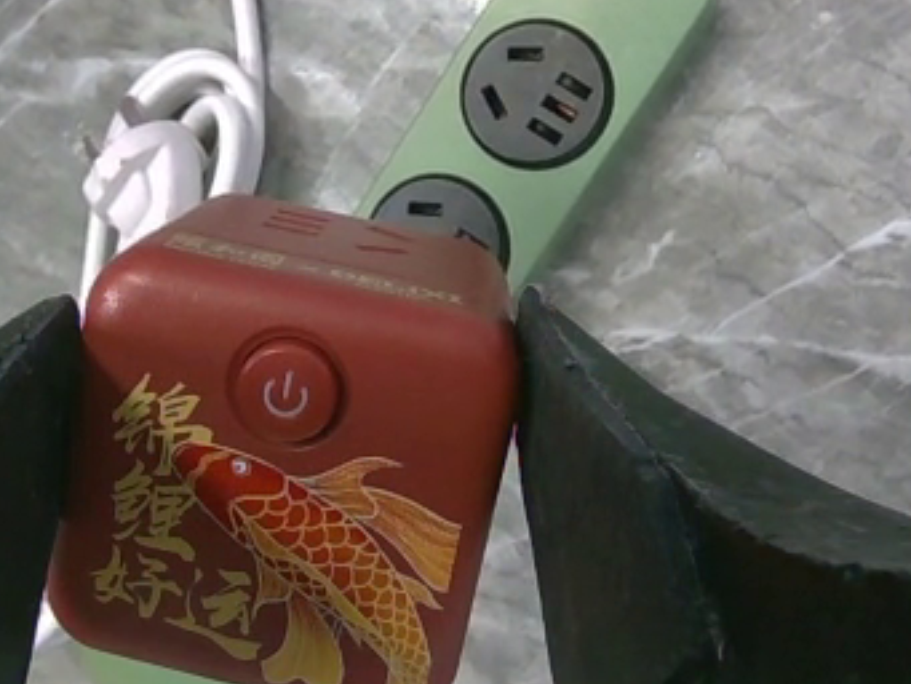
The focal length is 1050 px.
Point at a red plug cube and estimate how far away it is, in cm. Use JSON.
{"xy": [295, 434], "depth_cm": 12.7}
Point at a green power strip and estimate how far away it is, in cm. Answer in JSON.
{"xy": [605, 1], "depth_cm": 25.1}
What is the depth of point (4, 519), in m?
0.114
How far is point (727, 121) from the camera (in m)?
0.268
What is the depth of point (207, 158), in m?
0.302
